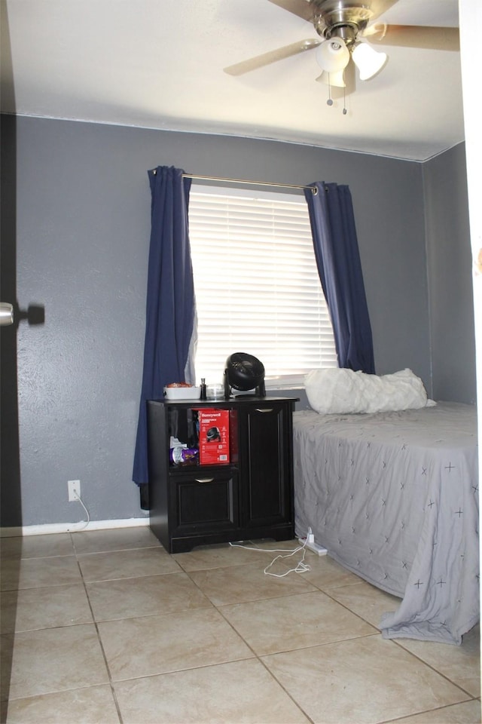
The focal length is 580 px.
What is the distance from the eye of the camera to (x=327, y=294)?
4121mm

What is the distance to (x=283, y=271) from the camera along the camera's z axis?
4117 mm

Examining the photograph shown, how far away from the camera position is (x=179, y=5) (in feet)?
8.51

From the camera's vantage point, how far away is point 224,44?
9.56ft

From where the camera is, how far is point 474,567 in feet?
6.46

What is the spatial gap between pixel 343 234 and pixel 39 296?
2127mm

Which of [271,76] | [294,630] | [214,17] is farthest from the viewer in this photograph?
[271,76]

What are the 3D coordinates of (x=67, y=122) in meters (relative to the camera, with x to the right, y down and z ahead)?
(-1.09, -1.50, 3.66)

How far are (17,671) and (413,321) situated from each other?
3.62 metres

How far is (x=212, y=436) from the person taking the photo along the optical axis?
3146mm

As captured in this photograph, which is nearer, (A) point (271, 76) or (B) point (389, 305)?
(A) point (271, 76)

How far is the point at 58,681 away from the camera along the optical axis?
1.77 metres

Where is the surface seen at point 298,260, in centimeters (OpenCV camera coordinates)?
(41, -73, 417)

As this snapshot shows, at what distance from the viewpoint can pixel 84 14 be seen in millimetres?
2637

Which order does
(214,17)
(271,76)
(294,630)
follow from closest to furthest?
(294,630)
(214,17)
(271,76)

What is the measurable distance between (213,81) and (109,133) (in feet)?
2.79

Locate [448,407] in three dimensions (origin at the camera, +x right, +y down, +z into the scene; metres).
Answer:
(1.34, 0.30, 3.77)

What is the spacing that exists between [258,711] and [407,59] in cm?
310

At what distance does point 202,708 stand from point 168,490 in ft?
4.83

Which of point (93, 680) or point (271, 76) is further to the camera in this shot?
point (271, 76)

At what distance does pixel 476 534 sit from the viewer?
6.66ft

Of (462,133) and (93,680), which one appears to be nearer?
(93,680)

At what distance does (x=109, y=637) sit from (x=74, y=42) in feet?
8.79
